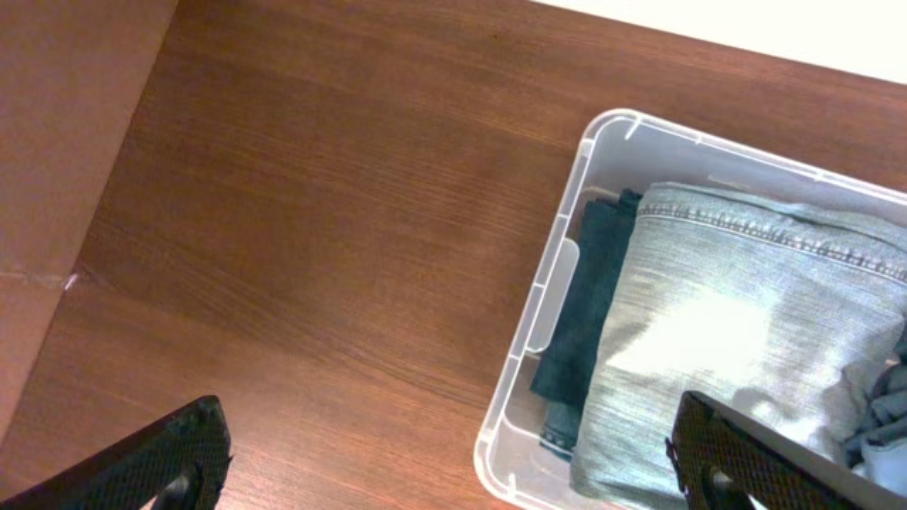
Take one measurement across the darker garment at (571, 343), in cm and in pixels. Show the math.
Physical span ≈ 21.6 cm
Edges: (545, 445), (609, 204)
Apparent span = sqrt((609 - 545)^2 + (445 - 204)^2) = 249 px
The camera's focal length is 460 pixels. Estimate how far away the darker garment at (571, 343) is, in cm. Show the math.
Depth = focal length * physical span / apparent span = 460 * 21.6 / 249 = 39.9 cm
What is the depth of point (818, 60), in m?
0.450
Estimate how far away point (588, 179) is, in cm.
41.7
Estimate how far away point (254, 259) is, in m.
0.475
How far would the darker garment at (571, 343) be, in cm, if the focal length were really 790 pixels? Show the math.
Depth = focal length * physical span / apparent span = 790 * 21.6 / 249 = 68.5 cm
